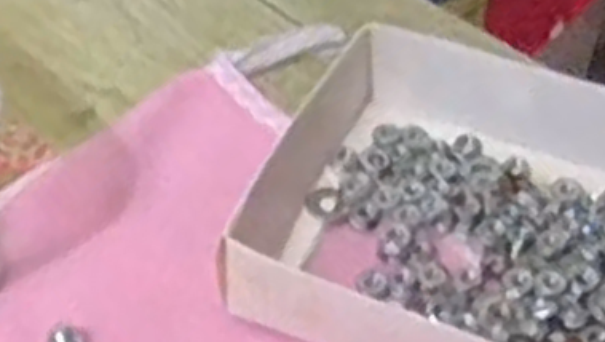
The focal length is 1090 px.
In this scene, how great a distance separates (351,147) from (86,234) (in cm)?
11.2

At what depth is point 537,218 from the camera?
416mm

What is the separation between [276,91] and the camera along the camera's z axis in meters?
0.479

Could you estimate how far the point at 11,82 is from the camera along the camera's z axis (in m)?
0.487

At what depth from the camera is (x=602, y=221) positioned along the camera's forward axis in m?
0.419

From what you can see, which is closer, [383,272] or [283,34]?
[383,272]

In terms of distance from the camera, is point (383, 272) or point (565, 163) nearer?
point (383, 272)

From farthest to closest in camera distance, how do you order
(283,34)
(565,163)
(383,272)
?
(283,34)
(565,163)
(383,272)

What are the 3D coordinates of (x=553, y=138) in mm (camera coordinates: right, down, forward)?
(102, -13, 441)

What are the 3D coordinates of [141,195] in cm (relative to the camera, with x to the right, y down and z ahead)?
(-6.3, 1.0, 43.1)

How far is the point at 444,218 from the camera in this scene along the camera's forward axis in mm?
417

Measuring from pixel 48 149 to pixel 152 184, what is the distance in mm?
51

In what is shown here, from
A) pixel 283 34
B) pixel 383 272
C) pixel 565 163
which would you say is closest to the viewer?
pixel 383 272

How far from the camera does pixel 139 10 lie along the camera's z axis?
524 millimetres

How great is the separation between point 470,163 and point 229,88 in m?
0.106

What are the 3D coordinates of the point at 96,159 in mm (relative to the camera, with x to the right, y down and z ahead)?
(-82, -5, 439)

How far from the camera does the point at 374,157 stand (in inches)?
17.46

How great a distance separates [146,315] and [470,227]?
126mm

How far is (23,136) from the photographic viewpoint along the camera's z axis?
0.461 metres

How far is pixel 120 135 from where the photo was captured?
44.9 centimetres

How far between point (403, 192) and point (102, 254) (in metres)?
0.118

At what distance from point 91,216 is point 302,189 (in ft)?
0.267

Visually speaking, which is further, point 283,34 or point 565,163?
point 283,34
